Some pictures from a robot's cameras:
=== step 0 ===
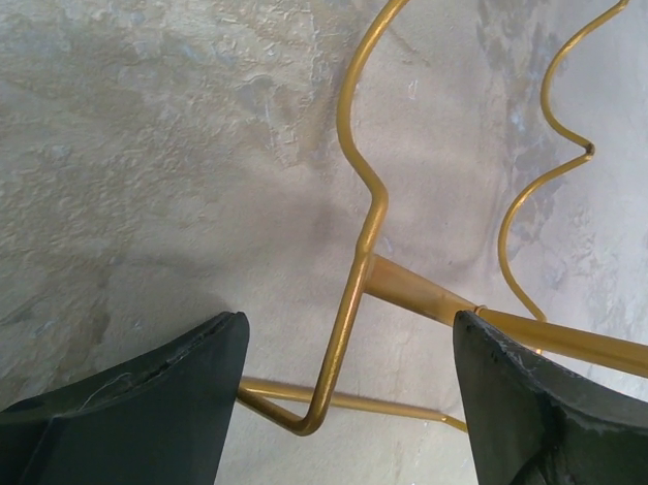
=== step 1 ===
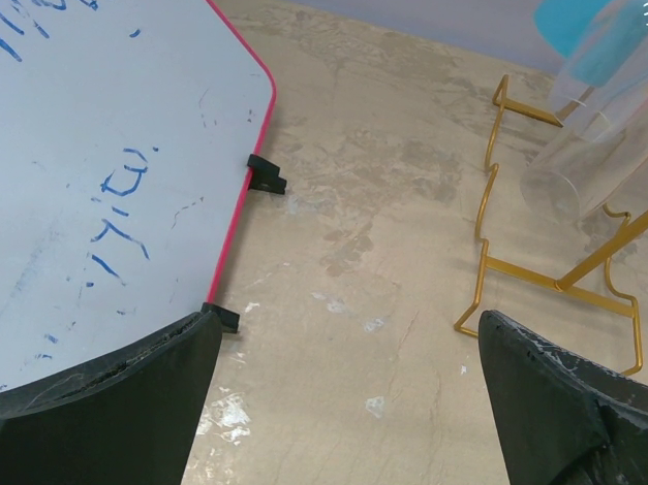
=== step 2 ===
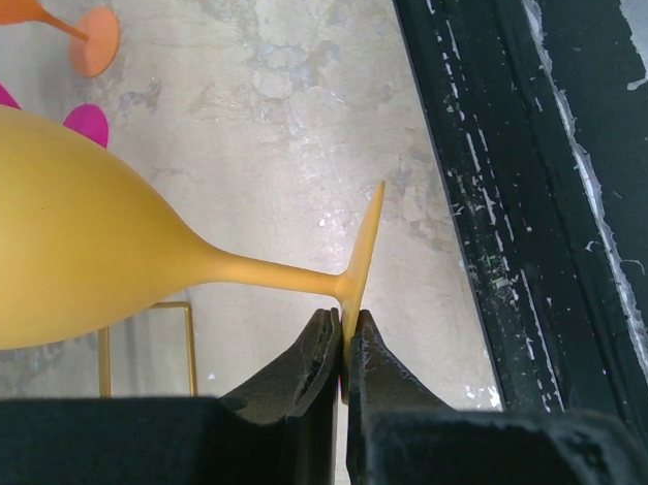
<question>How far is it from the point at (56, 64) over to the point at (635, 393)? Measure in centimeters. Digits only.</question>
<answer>61.9</answer>
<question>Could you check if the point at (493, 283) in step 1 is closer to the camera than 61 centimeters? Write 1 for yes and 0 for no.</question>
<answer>1</answer>
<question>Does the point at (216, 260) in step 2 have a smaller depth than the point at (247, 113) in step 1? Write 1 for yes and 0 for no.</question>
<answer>1</answer>
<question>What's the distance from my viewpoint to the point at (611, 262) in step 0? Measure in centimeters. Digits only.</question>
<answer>43.1</answer>
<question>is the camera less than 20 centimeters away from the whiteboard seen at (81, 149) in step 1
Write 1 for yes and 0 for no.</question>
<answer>0</answer>
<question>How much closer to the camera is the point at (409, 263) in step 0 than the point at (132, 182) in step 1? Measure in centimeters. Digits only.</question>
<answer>10.8</answer>
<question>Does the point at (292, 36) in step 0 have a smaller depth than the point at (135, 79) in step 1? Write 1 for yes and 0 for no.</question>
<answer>1</answer>
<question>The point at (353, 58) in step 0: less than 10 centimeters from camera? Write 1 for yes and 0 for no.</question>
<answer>0</answer>
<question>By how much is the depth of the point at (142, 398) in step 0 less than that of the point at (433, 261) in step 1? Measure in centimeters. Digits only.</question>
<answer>34.6</answer>
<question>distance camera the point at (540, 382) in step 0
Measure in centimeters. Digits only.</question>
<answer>8.1</answer>
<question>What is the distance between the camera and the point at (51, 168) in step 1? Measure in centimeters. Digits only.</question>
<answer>28.0</answer>
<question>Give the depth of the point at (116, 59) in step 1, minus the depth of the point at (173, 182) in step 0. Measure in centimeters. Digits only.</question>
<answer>19.1</answer>
